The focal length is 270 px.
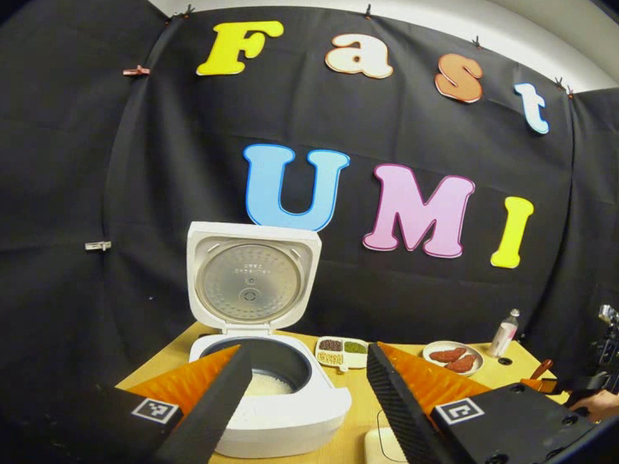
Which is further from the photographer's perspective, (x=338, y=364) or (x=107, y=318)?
(x=107, y=318)

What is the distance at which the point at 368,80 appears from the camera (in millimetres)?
771

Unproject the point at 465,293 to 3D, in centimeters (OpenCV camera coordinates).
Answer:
(56.2, 25.3, 82.5)

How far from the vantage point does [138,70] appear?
697 mm

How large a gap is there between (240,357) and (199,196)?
804mm

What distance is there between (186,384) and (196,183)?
2.765 ft

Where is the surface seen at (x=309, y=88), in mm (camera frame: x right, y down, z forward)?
(0, -551, 784)

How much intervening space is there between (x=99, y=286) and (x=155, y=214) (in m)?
0.38

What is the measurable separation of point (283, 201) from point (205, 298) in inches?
17.79

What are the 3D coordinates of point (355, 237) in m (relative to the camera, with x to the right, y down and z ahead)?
(0.145, 0.018, 0.825)

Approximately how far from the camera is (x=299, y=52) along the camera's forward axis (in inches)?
29.93

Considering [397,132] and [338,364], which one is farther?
[397,132]

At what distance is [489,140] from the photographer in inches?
30.18

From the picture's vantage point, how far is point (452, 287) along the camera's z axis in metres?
0.82

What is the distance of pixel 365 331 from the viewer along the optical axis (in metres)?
0.85

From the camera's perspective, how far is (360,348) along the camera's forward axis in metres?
0.76

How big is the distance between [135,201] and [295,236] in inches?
27.55

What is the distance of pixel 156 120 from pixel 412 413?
3.503 ft

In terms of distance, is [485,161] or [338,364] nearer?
[338,364]

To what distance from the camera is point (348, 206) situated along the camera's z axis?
32.22 inches

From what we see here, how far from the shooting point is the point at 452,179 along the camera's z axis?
78.6 centimetres
